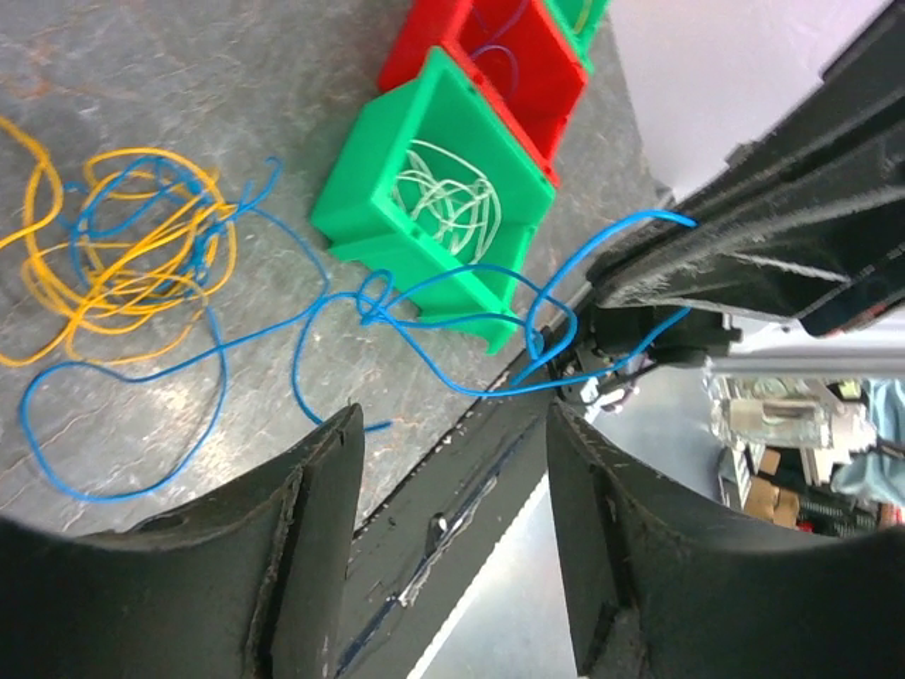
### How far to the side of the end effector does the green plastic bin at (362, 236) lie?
Left by 5.6 cm

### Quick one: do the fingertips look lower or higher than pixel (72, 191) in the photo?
Lower

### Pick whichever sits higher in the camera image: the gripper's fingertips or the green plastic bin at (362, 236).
The green plastic bin at (362, 236)

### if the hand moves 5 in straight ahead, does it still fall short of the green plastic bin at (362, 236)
Yes

